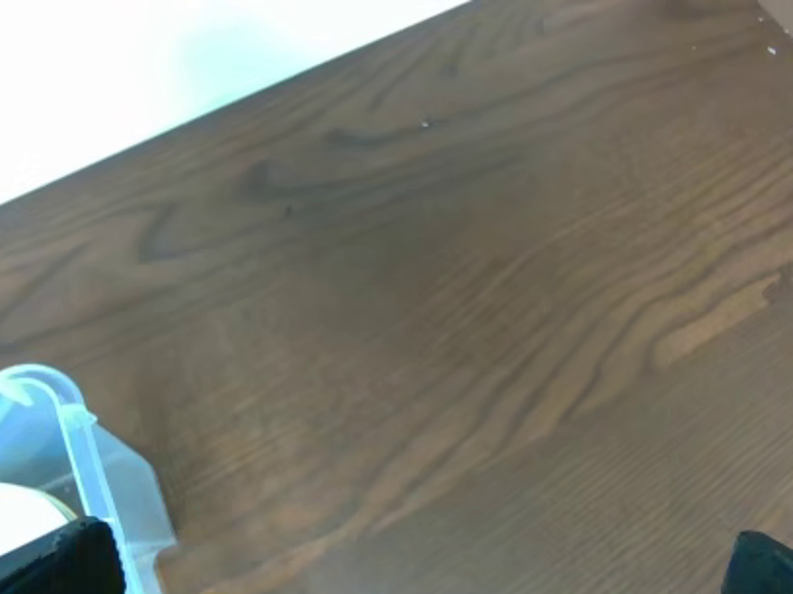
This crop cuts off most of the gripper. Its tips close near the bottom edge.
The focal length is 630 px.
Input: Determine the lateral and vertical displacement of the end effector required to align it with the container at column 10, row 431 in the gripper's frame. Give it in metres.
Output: left: 0.210 and down: 0.103
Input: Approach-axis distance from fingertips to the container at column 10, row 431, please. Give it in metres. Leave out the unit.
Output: 0.204
